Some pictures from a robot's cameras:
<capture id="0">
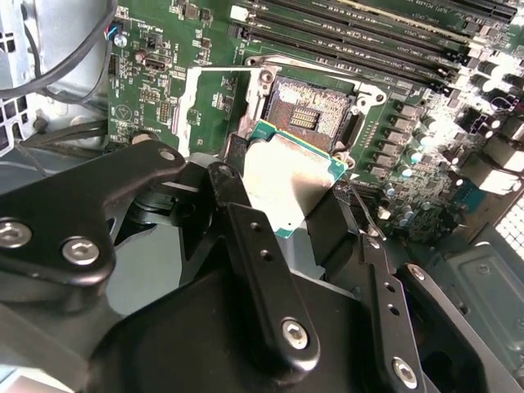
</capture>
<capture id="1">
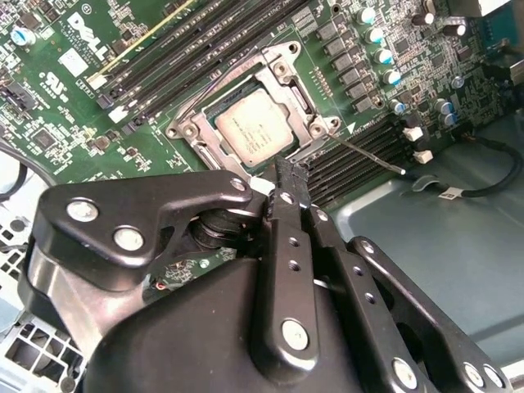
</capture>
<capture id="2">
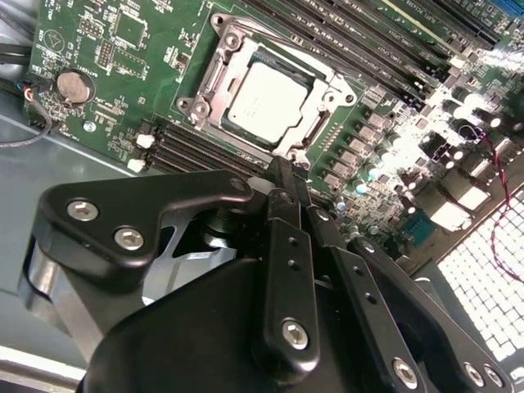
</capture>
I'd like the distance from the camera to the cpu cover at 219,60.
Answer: 0.195 m.
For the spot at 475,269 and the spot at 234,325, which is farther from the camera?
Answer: The more distant is the spot at 475,269.
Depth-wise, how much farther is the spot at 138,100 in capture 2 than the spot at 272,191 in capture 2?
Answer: Depth difference is 0.091 m.
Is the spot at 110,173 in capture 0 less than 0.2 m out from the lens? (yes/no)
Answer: Yes
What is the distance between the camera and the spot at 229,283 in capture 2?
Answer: Approximately 0.078 m.
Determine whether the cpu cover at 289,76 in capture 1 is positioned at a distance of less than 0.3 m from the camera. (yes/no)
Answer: Yes
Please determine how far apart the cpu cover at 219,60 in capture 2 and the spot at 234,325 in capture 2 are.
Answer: That's roughly 0.168 m.
